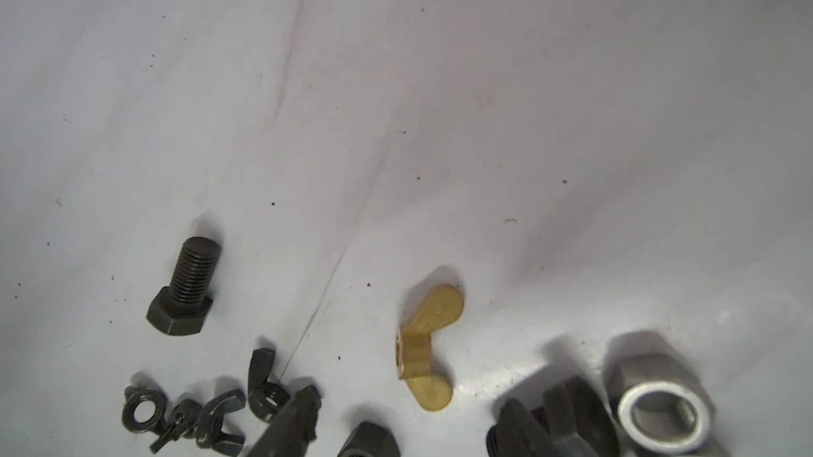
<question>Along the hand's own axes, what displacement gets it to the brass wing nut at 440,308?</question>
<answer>Approximately 0.016 metres right, 0.001 metres up and 0.040 metres forward.</answer>
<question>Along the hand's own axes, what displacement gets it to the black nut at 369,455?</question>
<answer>Approximately 0.012 metres left, 0.061 metres down and 0.028 metres forward.</answer>
